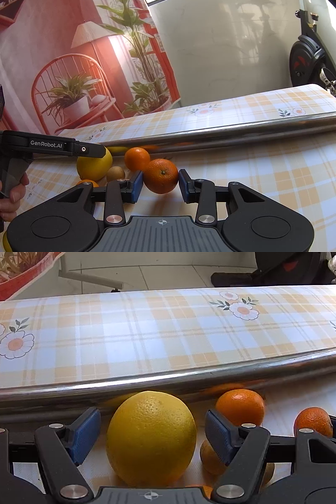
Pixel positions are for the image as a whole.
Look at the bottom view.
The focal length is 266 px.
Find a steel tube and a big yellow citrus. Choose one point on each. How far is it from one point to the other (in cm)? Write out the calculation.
Steel tube: at (157, 376), depth ≈ 19.5 cm
Big yellow citrus: at (151, 439), depth ≈ 14.0 cm
Difference across the image ≈ 3.0 cm
Depth difference = 19.5 - 14.0 = 5.5 cm
Distance = √(difference across the image² + depth difference²) = √(3.0² + 5.5²) = 6.3 cm
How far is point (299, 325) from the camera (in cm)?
31.2
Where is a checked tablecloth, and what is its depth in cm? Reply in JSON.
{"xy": [122, 331], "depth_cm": 27.1}
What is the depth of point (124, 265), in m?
1.296
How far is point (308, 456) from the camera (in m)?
0.069
